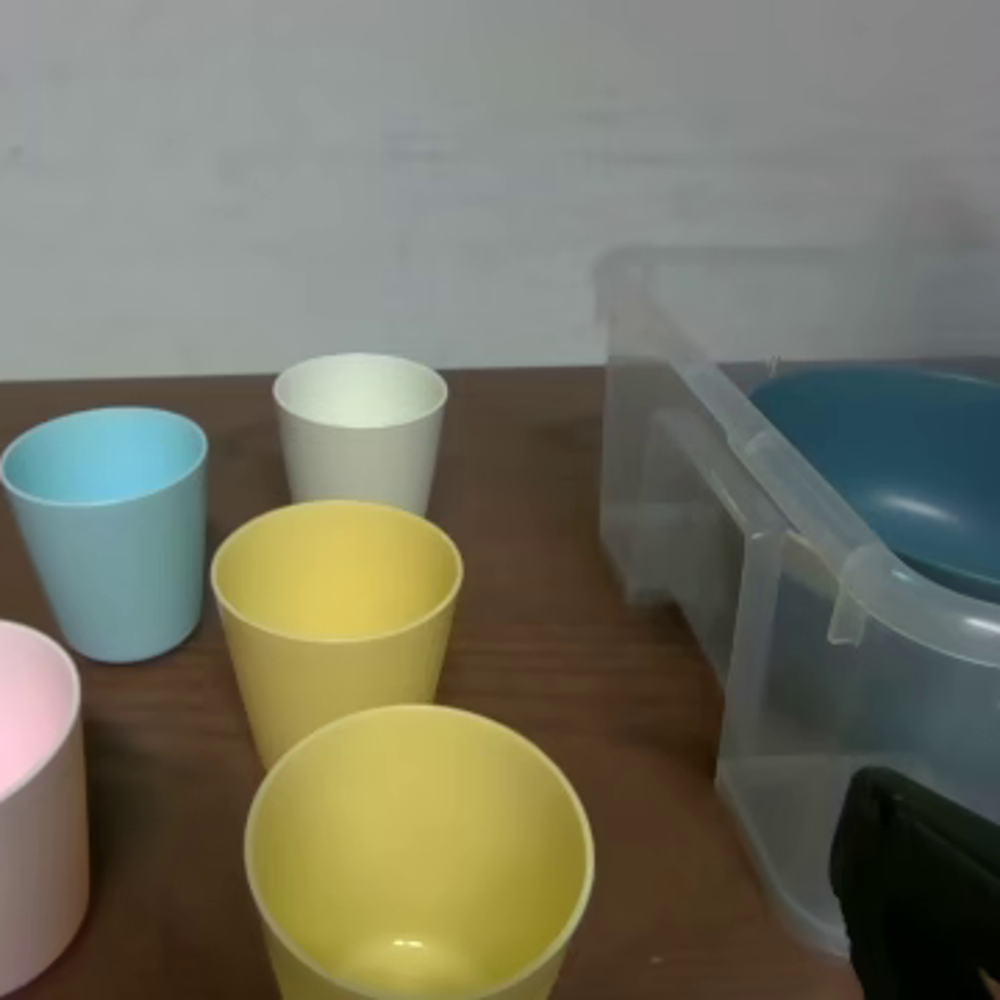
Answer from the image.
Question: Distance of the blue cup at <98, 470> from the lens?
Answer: About 374 mm

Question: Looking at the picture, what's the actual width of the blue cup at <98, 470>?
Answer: About 66 mm

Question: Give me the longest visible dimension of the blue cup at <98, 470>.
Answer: About 101 mm

